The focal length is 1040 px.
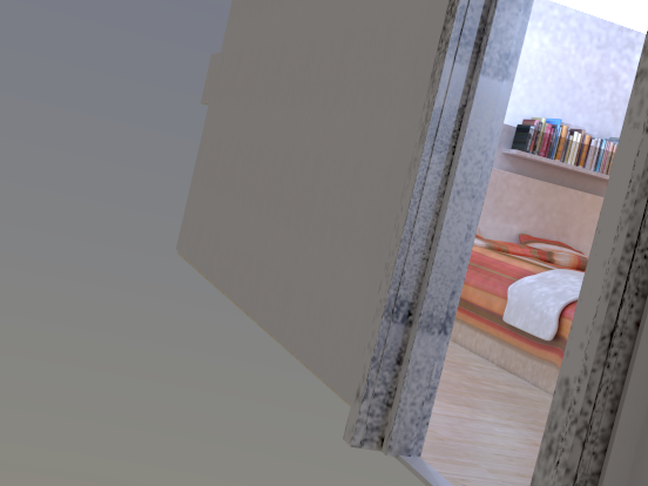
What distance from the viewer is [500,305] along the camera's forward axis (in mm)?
4770

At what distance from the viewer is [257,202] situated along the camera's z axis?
4.89 metres

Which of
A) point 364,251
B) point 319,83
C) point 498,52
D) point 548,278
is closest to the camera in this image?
point 498,52

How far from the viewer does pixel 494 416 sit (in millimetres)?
3525

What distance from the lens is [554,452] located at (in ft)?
5.84

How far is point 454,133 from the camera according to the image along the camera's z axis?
2.66m

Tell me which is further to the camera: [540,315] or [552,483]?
[540,315]

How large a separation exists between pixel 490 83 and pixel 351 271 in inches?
40.9

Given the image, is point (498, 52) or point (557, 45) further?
point (557, 45)

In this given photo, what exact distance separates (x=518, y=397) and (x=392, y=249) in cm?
156

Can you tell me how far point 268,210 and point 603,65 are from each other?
11.9 feet

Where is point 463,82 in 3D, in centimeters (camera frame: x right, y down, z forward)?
(35, -41, 265)

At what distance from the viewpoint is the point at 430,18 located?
328 centimetres

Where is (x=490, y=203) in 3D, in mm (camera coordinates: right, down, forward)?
(1137, -270, 7076)

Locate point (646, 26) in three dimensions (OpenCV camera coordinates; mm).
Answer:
(2311, -1558, 7361)

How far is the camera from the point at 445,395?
371 centimetres

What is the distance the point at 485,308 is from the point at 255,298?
3.64 feet

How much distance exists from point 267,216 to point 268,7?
1.40 m

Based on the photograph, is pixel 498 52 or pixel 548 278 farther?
pixel 548 278

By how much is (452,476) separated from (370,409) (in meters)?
0.27

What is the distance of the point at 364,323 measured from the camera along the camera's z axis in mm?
3271

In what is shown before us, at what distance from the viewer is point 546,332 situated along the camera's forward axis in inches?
168

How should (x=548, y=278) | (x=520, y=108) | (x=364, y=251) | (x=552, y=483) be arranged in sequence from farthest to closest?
(x=520, y=108) → (x=548, y=278) → (x=364, y=251) → (x=552, y=483)
